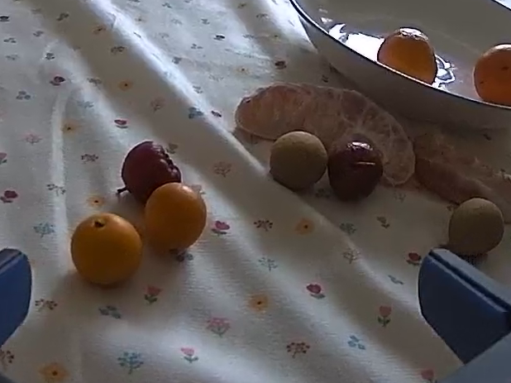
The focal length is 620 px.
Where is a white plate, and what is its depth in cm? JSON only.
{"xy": [350, 3], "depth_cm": 44.2}
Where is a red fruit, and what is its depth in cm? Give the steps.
Pixel: (148, 168)
Opposite edges: (123, 183), (169, 157)
Size in pixels = √((169 − 123)² + (183 − 157)²) = 53 px
True size ≈ 2.2 cm
Distance = focal length × true size ÷ size in pixels = 620 × 2.2 ÷ 53 = 25.7 cm
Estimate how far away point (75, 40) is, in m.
0.35
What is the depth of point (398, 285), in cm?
23.5
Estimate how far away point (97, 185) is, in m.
0.26
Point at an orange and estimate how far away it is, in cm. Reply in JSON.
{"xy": [506, 74], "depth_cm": 35.5}
